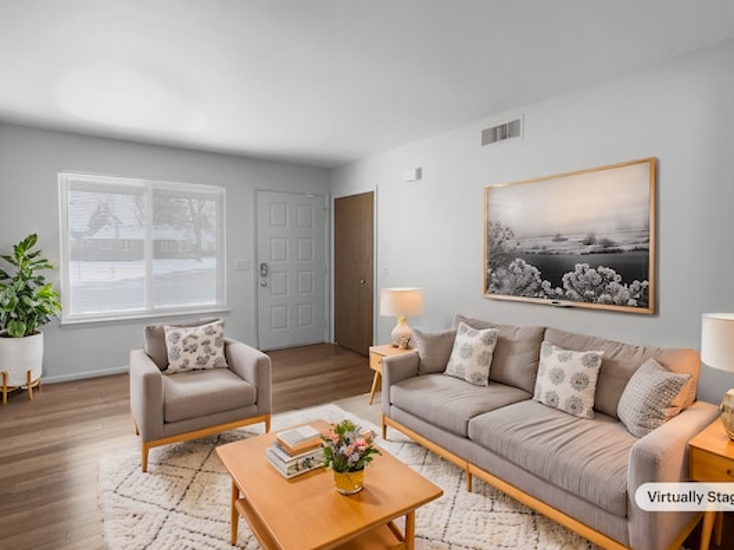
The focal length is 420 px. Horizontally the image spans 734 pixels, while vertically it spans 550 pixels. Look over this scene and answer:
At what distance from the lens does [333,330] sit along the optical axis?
613cm

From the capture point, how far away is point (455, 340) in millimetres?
3322

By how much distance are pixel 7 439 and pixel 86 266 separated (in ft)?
6.36

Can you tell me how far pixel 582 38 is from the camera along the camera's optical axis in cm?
236

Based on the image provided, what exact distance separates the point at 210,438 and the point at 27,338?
205cm

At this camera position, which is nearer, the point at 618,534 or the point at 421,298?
the point at 618,534

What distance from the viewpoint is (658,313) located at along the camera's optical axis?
2752 millimetres

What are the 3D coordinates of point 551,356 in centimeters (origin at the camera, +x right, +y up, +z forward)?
(115, -51, 272)

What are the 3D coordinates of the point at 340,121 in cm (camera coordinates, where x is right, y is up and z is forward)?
(-25, 142, 385)

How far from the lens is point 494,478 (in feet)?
7.79

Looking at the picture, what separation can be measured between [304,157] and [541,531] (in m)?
4.45

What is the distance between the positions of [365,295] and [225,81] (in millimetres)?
3147

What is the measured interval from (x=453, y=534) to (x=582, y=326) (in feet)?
5.79

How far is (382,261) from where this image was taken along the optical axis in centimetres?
507

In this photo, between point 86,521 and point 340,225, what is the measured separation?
4.29m

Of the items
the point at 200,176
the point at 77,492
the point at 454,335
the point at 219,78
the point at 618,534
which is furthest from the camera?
the point at 200,176

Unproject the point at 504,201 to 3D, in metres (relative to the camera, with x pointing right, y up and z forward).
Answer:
(1.15, 0.63, 3.61)

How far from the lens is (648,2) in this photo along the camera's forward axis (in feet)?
6.63

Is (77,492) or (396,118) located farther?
(396,118)

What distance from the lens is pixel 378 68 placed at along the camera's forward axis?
2755 millimetres

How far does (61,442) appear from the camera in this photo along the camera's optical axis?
298 centimetres

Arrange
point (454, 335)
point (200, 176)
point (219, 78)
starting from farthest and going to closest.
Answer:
point (200, 176) > point (454, 335) > point (219, 78)
